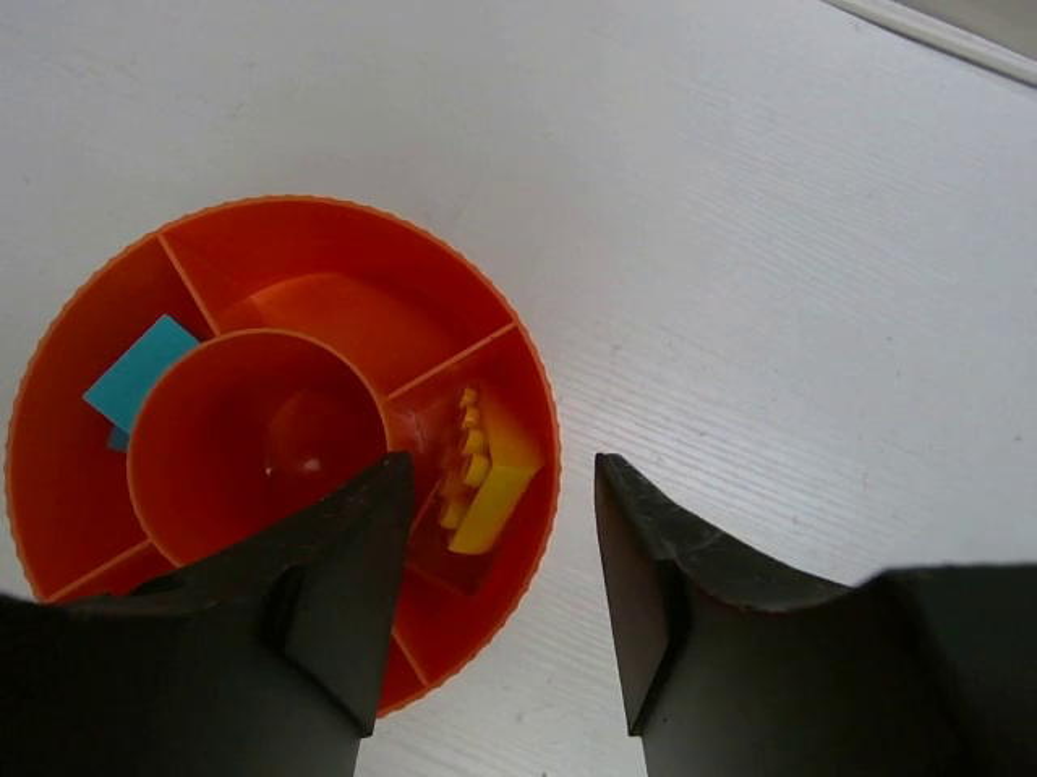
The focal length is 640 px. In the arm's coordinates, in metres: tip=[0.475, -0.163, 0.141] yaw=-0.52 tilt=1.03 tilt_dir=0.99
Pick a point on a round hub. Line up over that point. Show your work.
Round hub: pixel (243, 428)
Where the gripper would land: (494, 468)
Offset right in the image ≈ -0.077 m
Offset up in the image ≈ 0.014 m
Image right, in the arm's axes = (cos(yaw), sin(yaw)) = (cos(-0.52), sin(-0.52)) = (0.868, -0.497)
Image up, in the arm's axes = (-sin(yaw), cos(yaw)) = (0.497, 0.868)
Move = offset right × image right + offset up × image up = -0.077 × (0.868, -0.497) + 0.014 × (0.497, 0.868) = (-0.060, 0.050) m
Goal = tip + move = (0.475, -0.163) + (-0.060, 0.050) = (0.415, -0.113) m
Distance to move = √((-0.060)² + 0.050²) = 0.078 m
Lined up before moving (within 0.02 m)? 0.078 ≥ 0.02, so no
